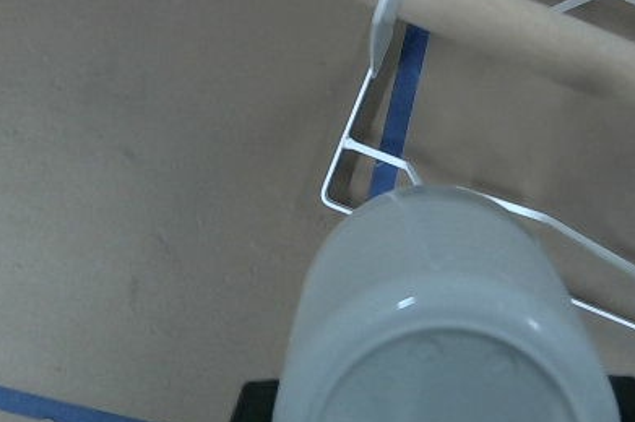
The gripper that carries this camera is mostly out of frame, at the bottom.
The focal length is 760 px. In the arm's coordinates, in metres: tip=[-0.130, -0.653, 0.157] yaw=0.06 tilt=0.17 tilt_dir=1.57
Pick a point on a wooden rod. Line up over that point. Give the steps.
Wooden rod: at (622, 54)
Going straight down, the gripper lands at: (437, 414)
Gap right in the image ≈ 0.038 m
Gap up in the image ≈ 0.074 m
Image right, in the arm's axes = (cos(yaw), sin(yaw)) = (cos(0.06), sin(0.06)) = (0.998, 0.060)
Image up, in the arm's axes = (-sin(yaw), cos(yaw)) = (-0.060, 0.998)
Move = gap right × image right + gap up × image up = 0.038 × (0.998, 0.060) + 0.074 × (-0.060, 0.998) = (0.033, 0.076) m
Target = tip + move = (-0.130, -0.653) + (0.033, 0.076) = (-0.097, -0.577) m
Length of the move = √(0.033² + 0.076²) = 0.083 m
Lined up before the move (within 0.02 m)? 0.083 ≥ 0.02, so no
